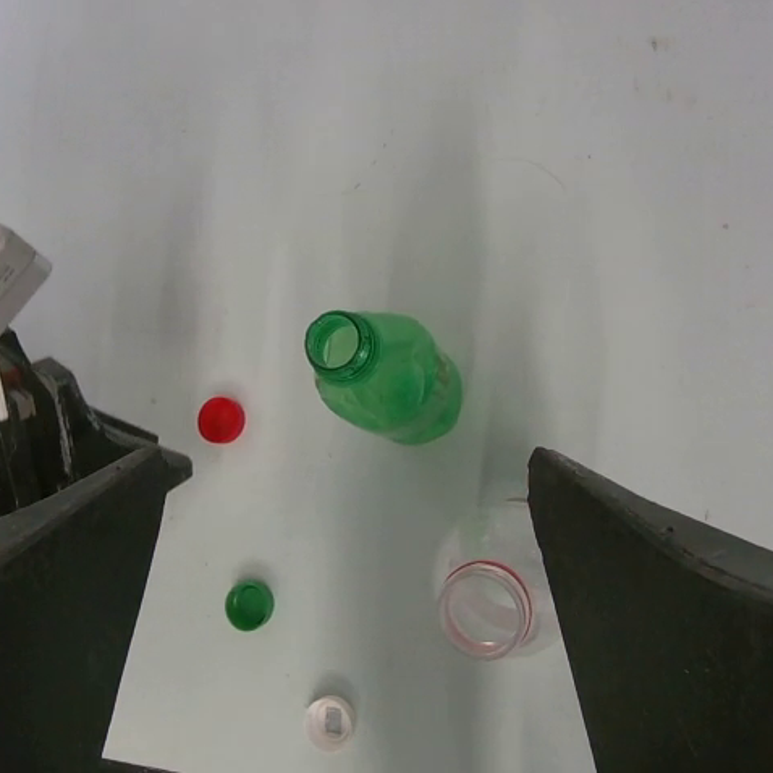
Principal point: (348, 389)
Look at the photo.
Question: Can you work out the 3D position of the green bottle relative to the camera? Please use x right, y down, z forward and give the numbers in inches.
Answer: (0.6, -0.2, 10.8)

